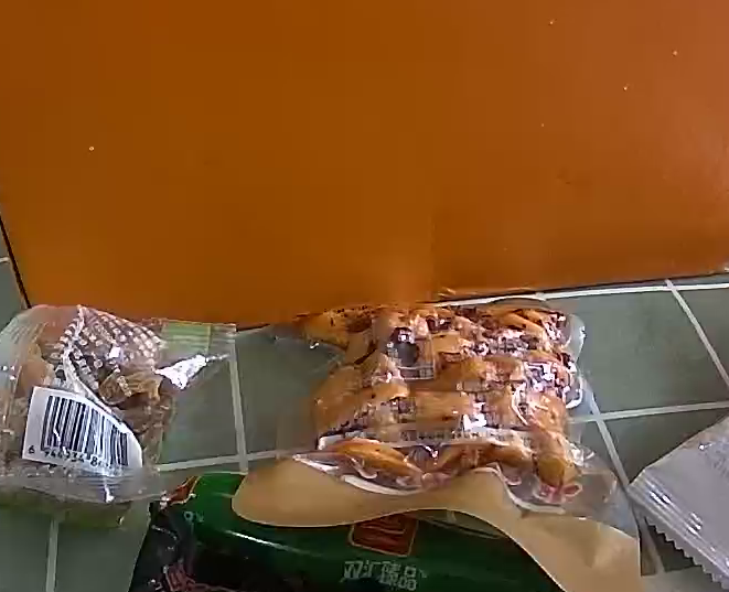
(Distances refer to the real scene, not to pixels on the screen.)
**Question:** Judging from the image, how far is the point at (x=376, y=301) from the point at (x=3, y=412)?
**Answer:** The vector from the point at (x=376, y=301) to the point at (x=3, y=412) has a length of 112 mm.

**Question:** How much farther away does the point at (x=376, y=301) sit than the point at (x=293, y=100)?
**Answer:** Along the optical axis, the point at (x=376, y=301) lies beyond the point at (x=293, y=100) by 48 mm.

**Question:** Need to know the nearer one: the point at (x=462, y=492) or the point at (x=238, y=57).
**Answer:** Comparing the point at (x=462, y=492) with the point at (x=238, y=57), the nearer to the camera is the point at (x=462, y=492).

